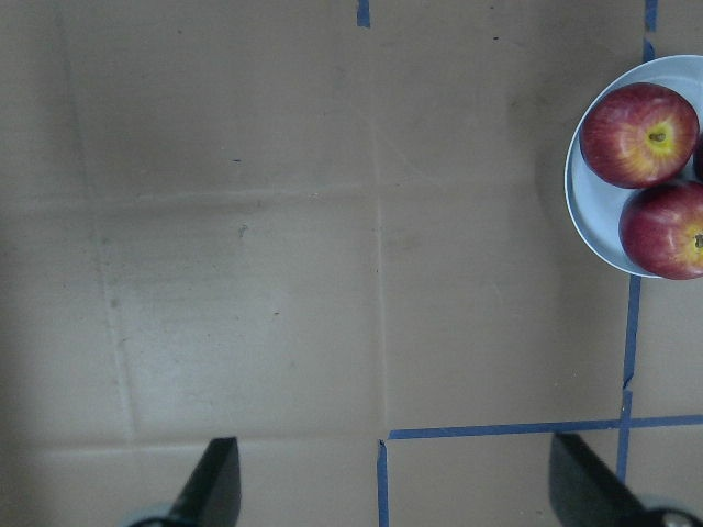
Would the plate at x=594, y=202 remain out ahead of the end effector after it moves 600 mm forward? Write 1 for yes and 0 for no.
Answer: 0
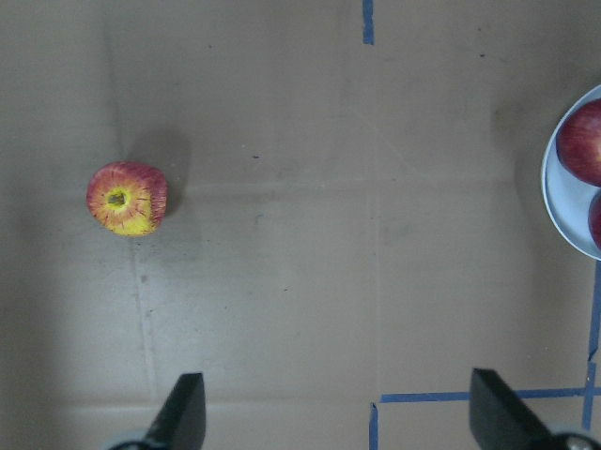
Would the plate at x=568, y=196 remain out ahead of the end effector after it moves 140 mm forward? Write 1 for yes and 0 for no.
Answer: 1
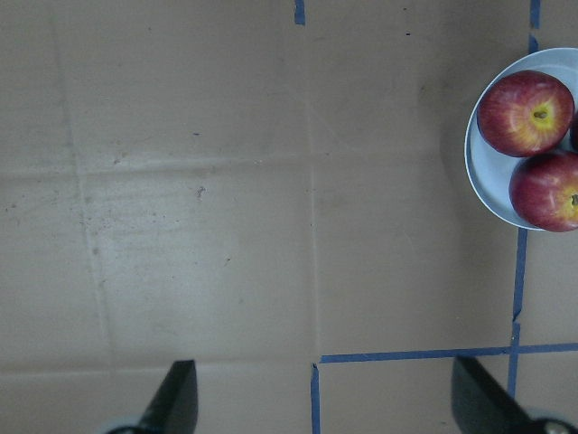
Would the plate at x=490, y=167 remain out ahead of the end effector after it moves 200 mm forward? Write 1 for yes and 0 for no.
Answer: 1
